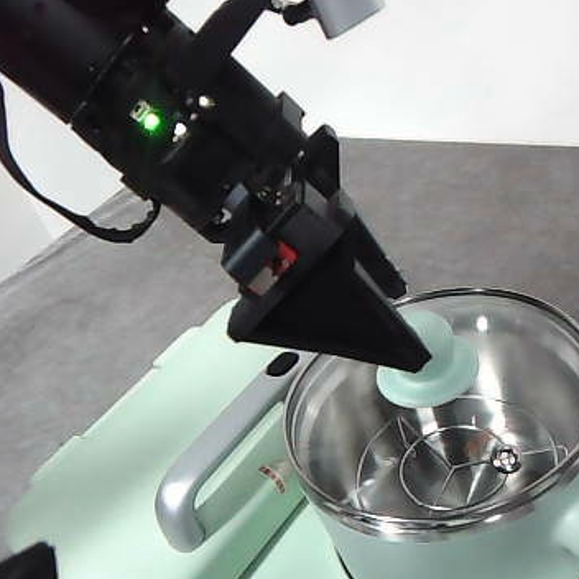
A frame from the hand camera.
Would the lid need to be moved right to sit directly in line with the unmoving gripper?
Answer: nope
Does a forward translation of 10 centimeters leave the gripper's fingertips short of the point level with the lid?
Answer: yep
